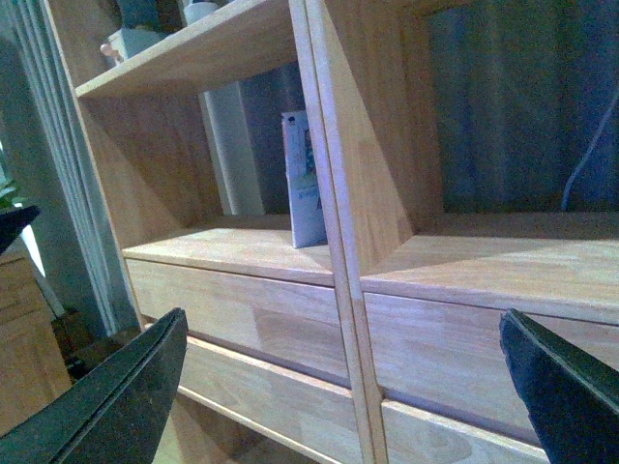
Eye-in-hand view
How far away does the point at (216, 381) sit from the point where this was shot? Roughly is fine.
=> ~0.73 m
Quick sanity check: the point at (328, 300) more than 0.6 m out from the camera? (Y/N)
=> N
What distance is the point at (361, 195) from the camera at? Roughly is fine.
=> ~0.45 m
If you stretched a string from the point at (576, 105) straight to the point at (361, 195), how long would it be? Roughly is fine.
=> ~0.41 m
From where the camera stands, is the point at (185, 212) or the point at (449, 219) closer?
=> The point at (449, 219)
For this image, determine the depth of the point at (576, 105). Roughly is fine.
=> ~0.59 m
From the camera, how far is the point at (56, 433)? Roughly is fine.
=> ~0.06 m
